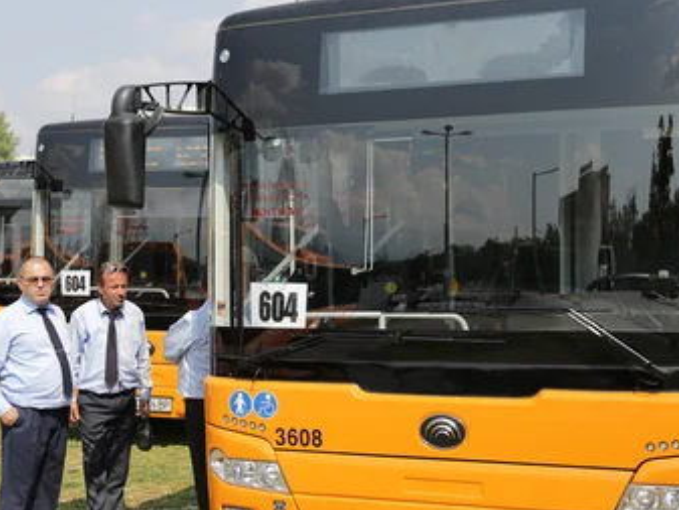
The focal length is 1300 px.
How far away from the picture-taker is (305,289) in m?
6.59

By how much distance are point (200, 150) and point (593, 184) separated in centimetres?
747

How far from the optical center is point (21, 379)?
25.1 feet

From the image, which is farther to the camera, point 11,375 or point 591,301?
point 11,375

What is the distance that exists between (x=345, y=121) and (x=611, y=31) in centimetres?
135

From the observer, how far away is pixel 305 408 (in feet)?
21.5

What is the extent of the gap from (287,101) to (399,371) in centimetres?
153

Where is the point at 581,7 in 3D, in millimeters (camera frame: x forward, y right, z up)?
(6361, 1145, 1178)

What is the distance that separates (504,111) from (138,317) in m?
3.40

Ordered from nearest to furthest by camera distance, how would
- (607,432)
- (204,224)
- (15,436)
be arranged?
(607,432), (15,436), (204,224)

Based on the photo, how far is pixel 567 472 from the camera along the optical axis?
6.11 metres

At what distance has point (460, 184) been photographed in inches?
252

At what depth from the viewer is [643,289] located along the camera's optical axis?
20.0ft

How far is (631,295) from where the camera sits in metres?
6.10

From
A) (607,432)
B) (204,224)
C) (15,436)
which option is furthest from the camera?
(204,224)

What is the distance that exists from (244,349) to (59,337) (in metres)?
1.66

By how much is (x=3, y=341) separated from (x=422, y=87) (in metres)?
2.96

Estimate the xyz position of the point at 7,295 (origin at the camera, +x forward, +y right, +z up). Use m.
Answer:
(17.38, -4.50, -0.54)

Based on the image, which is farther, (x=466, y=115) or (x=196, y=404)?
(x=196, y=404)

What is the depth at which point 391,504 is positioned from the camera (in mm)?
6392

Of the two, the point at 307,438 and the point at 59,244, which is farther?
the point at 59,244

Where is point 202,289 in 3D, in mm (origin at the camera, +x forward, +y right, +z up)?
(12611, -1331, -332)

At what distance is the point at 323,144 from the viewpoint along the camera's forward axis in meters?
6.67
